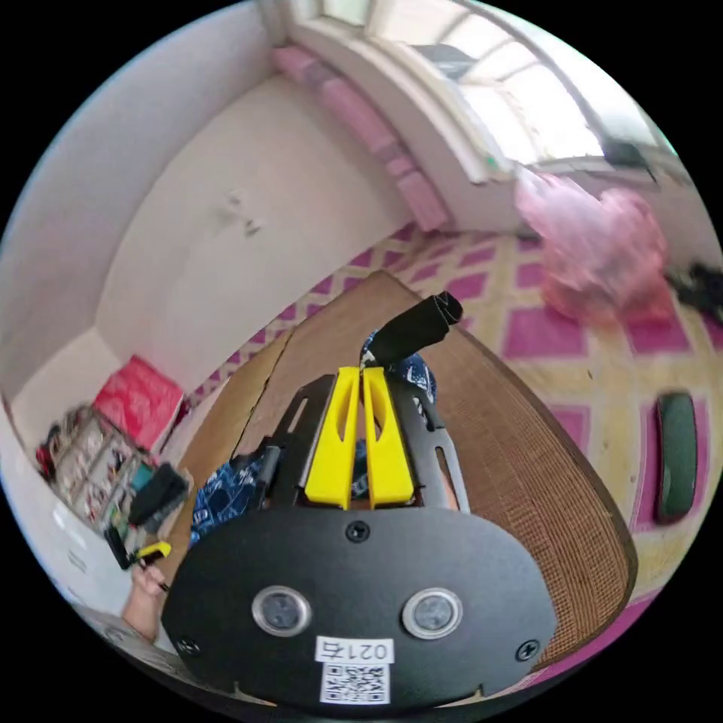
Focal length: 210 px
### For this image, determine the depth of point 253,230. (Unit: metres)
1.81 meters

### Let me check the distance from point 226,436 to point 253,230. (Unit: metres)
2.02 meters

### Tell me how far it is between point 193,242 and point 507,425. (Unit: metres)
3.07 meters

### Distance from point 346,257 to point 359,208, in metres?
0.55 meters

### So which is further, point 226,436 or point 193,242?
point 193,242

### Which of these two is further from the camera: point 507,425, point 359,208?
point 359,208

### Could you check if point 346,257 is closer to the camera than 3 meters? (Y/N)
Y

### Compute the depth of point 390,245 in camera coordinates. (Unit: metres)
2.06 meters

